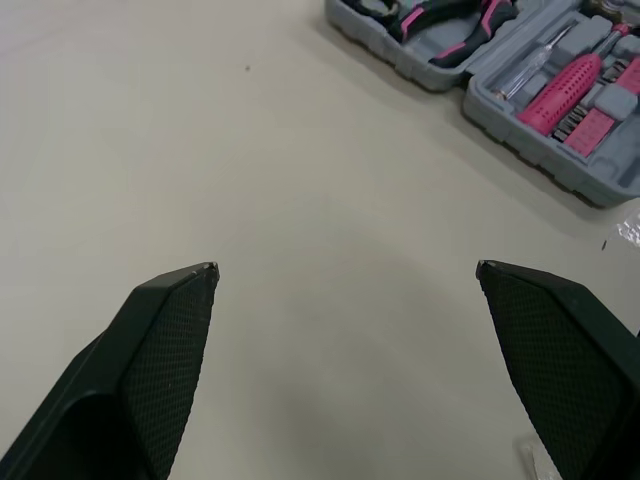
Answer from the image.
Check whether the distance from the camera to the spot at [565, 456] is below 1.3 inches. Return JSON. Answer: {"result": false}
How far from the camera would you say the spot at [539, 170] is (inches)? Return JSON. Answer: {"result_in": 9.4}
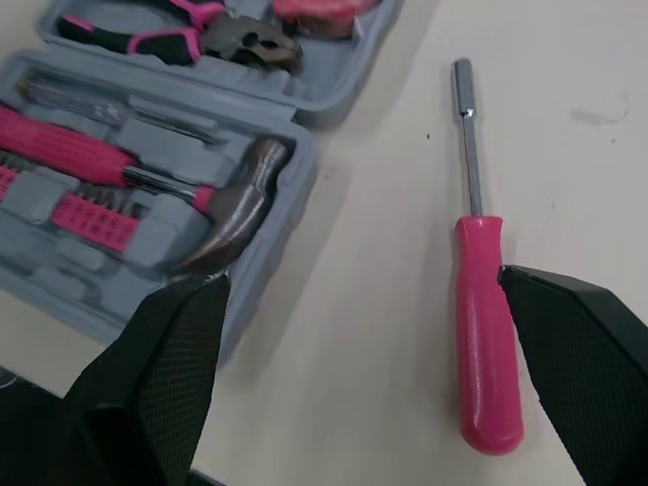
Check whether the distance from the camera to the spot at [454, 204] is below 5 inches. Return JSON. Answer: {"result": false}
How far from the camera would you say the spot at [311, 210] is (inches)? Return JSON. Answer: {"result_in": 7.7}
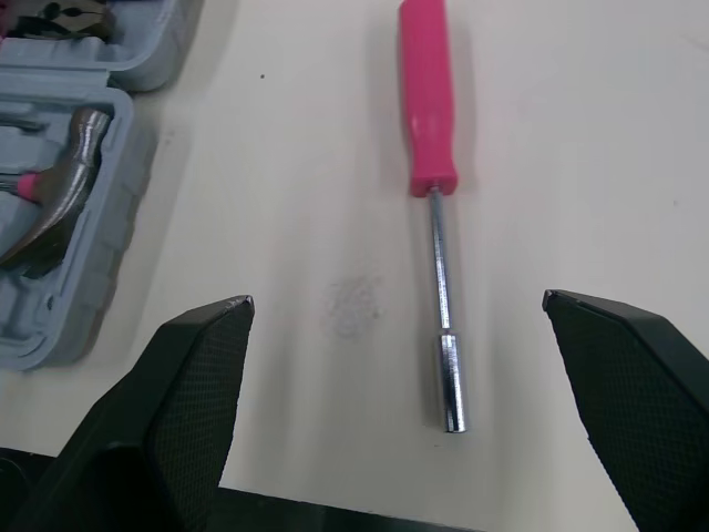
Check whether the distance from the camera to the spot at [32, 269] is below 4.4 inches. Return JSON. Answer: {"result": false}
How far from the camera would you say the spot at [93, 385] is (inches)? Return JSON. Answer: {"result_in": 7.0}
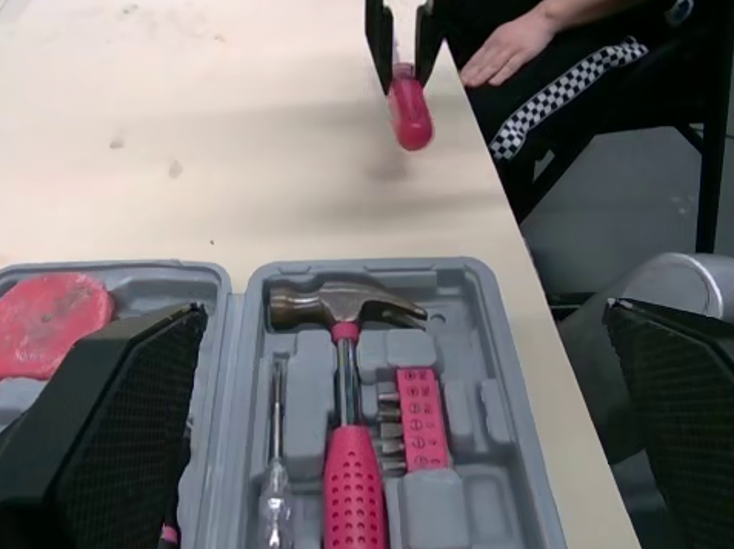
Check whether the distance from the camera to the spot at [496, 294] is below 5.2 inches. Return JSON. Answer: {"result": false}
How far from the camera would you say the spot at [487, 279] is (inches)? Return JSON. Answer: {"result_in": 11.5}
